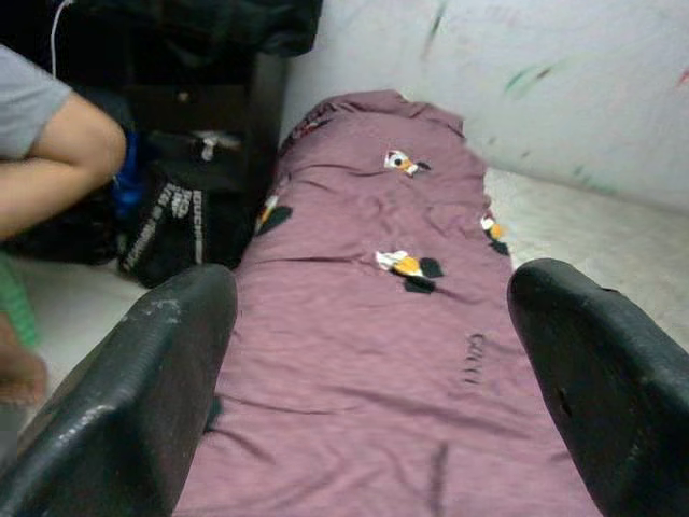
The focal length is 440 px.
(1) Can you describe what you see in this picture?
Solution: I see a long mattress-like pad under a printed cover lying on the floor beside a wall, with my gripper's fingers at the edges, some bags by dark furniture, and part of a person on the left.
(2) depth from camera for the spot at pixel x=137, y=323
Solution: 6.7 cm
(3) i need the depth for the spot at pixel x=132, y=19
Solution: 91.8 cm
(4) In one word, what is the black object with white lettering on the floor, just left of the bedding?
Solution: Bag
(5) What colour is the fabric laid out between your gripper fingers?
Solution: The fabric is a dusty purple-pink.
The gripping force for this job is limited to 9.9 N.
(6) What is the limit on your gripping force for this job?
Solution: 9.9 N
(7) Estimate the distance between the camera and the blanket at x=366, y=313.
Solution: 66.1 cm
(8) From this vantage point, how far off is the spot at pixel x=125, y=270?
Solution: 117.8 cm
